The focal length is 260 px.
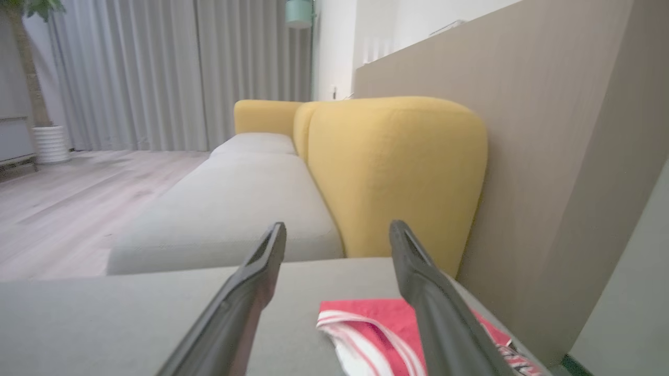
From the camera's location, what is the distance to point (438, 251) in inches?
25.95

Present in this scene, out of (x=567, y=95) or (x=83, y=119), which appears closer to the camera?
(x=567, y=95)

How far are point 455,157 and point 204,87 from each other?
11.698 feet

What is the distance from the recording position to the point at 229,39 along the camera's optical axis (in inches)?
121.07

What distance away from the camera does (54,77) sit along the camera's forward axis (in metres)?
2.66

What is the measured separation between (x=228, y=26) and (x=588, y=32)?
11.966 ft

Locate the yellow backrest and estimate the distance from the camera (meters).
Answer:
[397,167], 0.556 meters

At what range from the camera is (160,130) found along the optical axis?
327.1 cm

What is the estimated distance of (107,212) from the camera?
4.980ft

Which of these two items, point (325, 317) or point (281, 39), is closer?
point (325, 317)

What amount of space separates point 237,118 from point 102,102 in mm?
1821

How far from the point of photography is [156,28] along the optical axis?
2.83 m

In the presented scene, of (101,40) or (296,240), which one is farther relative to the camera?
(101,40)

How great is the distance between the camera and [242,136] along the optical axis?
7.648 ft

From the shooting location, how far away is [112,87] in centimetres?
296.6

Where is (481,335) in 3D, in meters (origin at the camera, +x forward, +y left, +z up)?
(0.061, -0.035, -0.030)

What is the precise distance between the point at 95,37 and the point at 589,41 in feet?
13.78

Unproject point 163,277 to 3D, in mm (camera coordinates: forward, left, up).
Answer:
(408, 275, -110)
